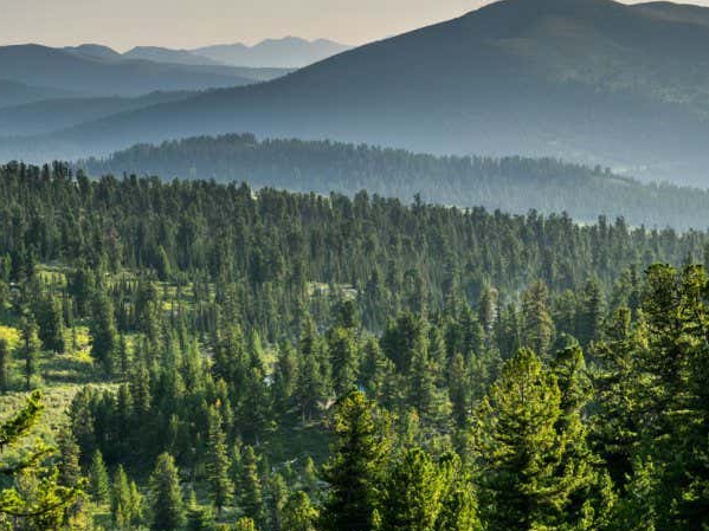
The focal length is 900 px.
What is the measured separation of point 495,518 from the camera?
31.6m

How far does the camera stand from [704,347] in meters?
31.8

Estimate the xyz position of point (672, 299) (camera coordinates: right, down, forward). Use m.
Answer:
(14.06, 1.50, 38.37)

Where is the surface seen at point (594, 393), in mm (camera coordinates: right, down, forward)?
(12838, 6799, 46548)

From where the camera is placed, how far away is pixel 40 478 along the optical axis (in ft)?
79.9

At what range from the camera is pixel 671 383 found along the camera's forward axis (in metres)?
37.5

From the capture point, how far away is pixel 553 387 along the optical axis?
1310 inches

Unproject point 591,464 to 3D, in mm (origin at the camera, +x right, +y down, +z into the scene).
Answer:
(11150, 9332, 40884)

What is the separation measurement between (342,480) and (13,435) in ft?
70.4

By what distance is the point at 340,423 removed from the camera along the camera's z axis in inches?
1564

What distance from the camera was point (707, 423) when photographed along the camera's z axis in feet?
99.5

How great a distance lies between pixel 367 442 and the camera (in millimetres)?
39555

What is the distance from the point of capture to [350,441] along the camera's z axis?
129 feet
